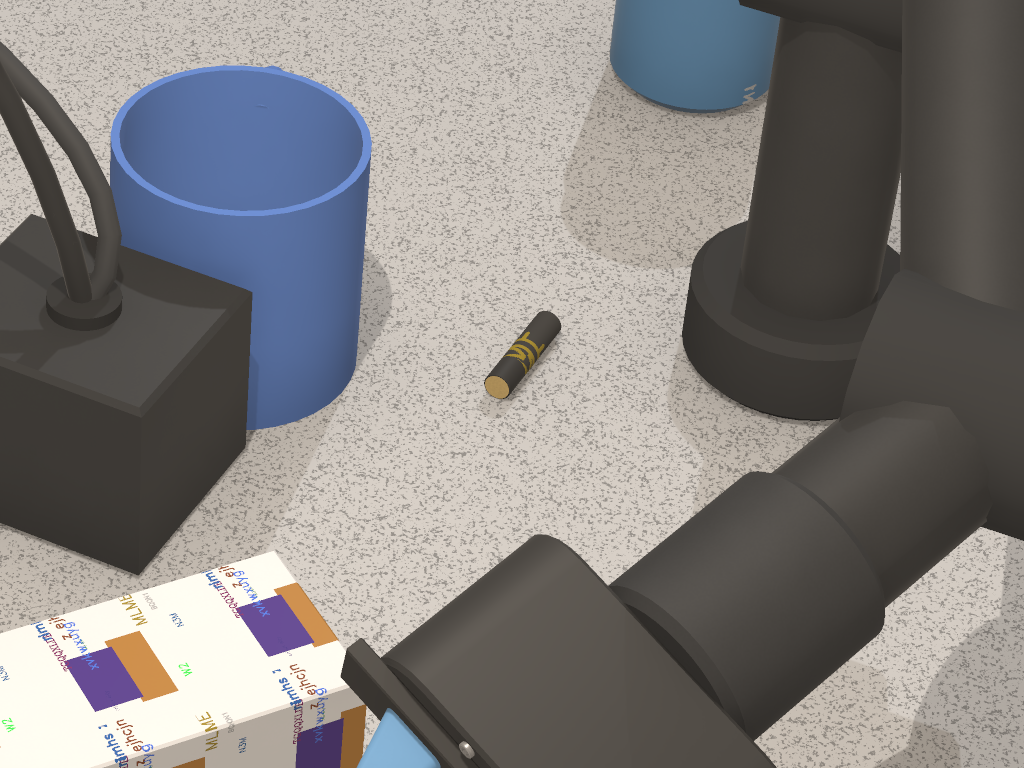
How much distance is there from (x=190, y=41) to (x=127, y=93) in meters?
0.046

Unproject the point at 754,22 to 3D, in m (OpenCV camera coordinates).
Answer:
(0.096, -0.143, 1.332)

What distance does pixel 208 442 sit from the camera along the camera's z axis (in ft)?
3.733

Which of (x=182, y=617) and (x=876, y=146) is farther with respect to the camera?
(x=876, y=146)

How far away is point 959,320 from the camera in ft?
3.184

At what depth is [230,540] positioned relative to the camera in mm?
1138

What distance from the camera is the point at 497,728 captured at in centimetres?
90.9

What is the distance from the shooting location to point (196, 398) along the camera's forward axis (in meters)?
1.114

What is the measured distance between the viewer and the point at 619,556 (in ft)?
3.768

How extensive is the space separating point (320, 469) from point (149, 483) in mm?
87

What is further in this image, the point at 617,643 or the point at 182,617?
the point at 182,617

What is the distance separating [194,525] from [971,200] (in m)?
0.301

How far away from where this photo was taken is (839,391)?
1.202 meters

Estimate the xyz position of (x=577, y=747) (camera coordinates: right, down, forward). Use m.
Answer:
(0.018, 0.098, 0.910)

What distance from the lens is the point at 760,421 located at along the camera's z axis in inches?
47.68

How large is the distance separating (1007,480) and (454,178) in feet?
1.315

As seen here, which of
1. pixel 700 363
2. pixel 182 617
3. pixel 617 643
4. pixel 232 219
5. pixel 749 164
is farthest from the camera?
pixel 749 164

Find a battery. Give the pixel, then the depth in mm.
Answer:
(522, 355), 1213 mm
